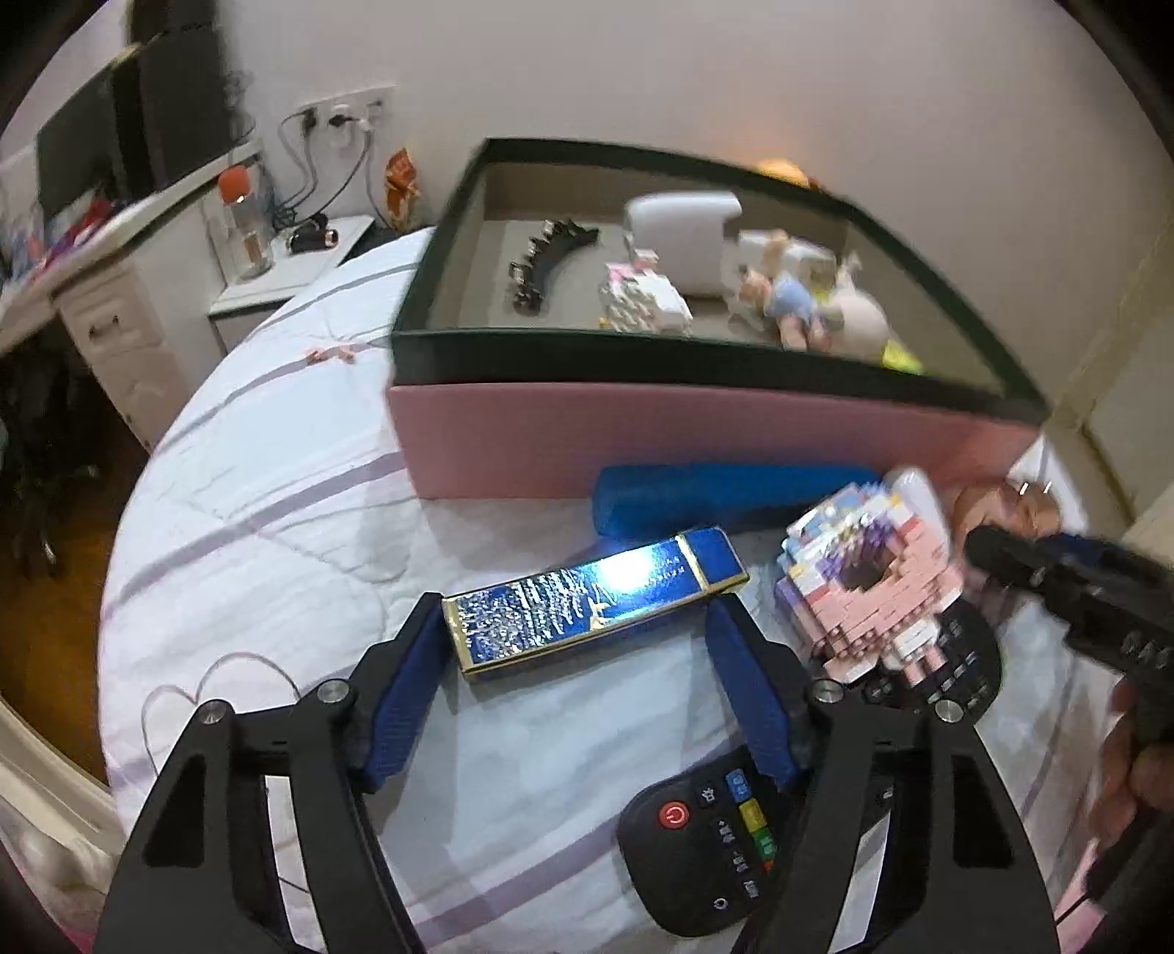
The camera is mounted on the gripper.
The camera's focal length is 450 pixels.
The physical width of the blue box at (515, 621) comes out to 1.8 cm.
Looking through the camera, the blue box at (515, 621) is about 10.4 cm away.
